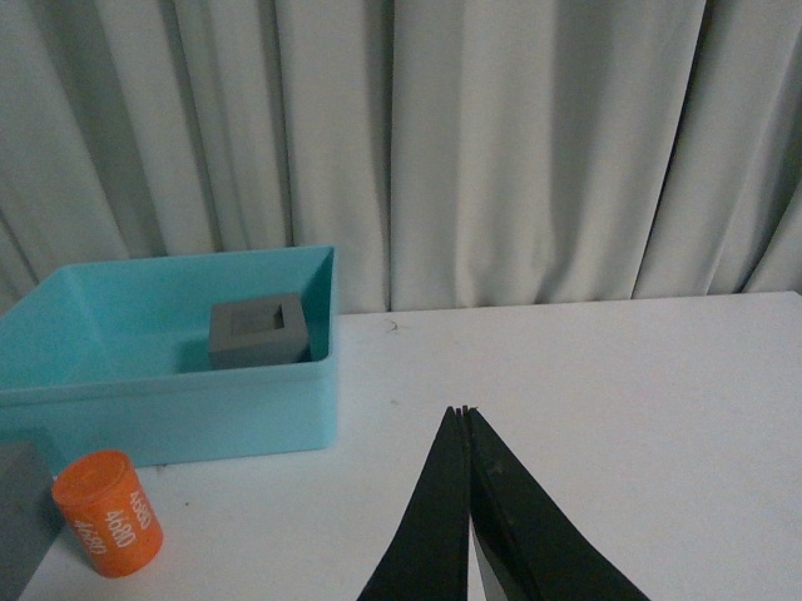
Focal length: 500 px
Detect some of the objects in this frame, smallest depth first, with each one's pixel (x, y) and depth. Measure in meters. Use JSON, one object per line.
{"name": "orange cylinder", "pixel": [100, 496], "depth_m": 0.313}
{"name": "gray block", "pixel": [30, 520], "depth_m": 0.353}
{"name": "gray block", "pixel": [272, 329], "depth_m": 0.464}

